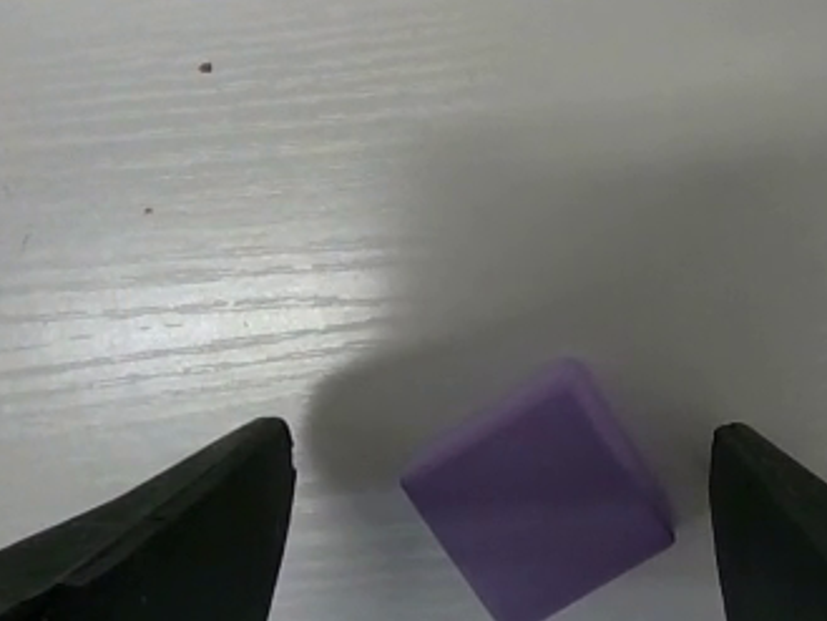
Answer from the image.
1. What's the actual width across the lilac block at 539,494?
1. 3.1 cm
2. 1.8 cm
1
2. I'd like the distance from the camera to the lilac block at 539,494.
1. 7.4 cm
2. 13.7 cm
2
